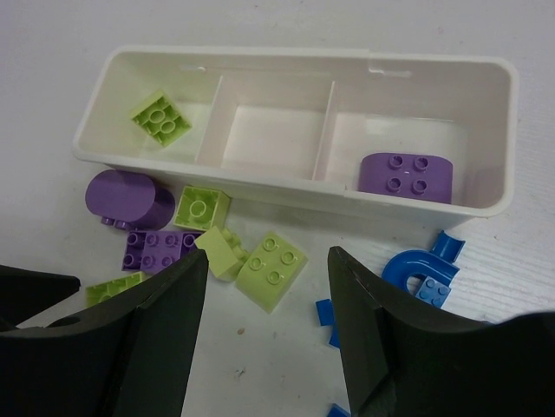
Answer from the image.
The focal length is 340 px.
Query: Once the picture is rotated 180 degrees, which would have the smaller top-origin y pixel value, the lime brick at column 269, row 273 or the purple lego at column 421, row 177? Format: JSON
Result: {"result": "the lime brick"}
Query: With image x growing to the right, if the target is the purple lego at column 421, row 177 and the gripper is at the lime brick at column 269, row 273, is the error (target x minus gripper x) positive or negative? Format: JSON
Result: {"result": "positive"}
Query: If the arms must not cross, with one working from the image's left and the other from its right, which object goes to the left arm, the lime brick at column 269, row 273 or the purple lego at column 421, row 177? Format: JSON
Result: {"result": "the lime brick"}
